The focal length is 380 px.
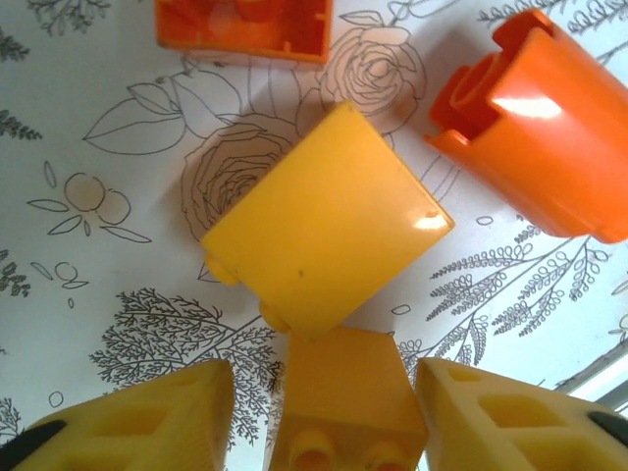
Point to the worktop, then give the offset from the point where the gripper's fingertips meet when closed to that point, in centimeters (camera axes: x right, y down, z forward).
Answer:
[88, 245], offset (-6.5, -3.2, 1.1)

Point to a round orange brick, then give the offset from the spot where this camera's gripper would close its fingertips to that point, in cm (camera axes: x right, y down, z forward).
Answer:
[545,128], offset (3.9, -5.4, -2.6)

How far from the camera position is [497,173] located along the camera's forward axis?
7.6 centimetres

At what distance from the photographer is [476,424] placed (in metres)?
0.062

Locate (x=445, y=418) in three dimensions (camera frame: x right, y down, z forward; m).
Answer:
(0.025, 0.036, 0.074)

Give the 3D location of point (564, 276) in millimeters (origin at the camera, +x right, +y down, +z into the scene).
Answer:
(72, 12, 110)

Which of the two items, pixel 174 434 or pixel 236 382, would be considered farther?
pixel 236 382

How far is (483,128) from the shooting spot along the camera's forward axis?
7.4cm

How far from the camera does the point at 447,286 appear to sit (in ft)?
0.363

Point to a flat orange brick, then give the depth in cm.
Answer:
[245,25], 8.8 cm

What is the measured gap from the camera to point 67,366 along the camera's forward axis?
117 millimetres

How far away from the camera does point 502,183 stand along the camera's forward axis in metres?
0.079

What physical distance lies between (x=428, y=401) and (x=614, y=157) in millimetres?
61

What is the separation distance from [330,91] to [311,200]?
1.47 inches

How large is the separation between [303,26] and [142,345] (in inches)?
3.90

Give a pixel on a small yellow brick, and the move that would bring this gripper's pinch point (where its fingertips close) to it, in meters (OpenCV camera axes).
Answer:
[339,392], offset (0.003, 0.001, -0.008)

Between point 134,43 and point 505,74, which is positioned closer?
point 505,74

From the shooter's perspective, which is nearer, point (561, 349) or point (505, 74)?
point (505, 74)

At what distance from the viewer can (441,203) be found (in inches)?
4.05

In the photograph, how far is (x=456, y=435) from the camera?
69mm
